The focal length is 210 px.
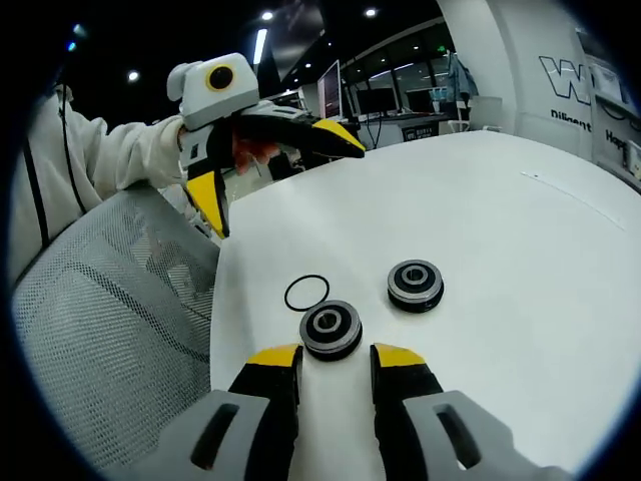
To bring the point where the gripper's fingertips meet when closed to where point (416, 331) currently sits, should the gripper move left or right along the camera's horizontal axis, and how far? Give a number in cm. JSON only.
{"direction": "right", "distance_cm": 5.6}

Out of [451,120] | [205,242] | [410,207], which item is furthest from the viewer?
[451,120]

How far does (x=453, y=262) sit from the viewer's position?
0.170 metres

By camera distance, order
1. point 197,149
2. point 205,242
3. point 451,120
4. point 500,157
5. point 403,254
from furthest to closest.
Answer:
point 451,120
point 500,157
point 205,242
point 403,254
point 197,149

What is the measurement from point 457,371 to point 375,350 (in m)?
0.059

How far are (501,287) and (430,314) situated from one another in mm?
70

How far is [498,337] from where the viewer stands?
99mm

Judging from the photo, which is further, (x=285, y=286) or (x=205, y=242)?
(x=205, y=242)

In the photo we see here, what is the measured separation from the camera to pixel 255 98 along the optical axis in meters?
0.163

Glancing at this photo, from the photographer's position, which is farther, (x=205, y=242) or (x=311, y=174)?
(x=311, y=174)

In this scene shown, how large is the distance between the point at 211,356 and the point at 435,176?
0.420m

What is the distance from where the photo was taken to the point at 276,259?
250 mm

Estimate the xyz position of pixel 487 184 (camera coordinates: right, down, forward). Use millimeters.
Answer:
(266, -103, 272)

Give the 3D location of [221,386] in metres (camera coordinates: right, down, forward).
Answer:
(-0.083, 0.108, 0.123)

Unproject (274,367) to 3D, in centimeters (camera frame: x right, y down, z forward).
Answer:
(-2.4, 5.5, 8.3)

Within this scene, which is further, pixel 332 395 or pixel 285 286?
pixel 285 286

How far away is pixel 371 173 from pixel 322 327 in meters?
0.371

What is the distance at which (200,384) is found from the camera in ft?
0.519

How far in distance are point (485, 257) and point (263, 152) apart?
240 millimetres

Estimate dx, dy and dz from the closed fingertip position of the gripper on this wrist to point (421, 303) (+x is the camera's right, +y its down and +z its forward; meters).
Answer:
(0.060, -0.023, 0.008)

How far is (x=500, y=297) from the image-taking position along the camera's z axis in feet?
0.403

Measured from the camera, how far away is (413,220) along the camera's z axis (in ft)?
0.794

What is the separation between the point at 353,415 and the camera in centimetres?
9.4

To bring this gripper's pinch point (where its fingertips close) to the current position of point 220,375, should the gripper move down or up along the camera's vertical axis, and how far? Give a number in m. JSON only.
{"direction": "down", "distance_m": 0.042}

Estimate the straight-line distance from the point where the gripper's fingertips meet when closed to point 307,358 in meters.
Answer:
0.027

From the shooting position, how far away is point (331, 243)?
0.248m

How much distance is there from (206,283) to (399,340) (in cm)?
26.9
